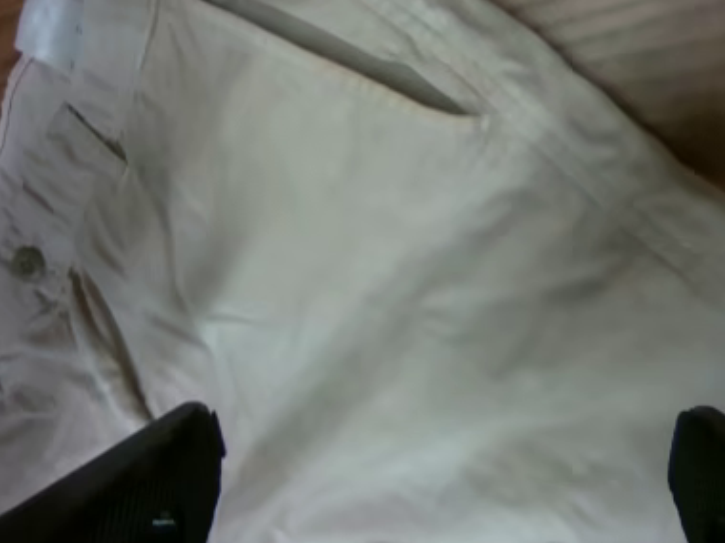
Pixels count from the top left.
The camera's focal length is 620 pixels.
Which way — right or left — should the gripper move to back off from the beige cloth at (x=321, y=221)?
right
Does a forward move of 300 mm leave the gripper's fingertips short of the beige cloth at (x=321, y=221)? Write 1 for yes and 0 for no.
0
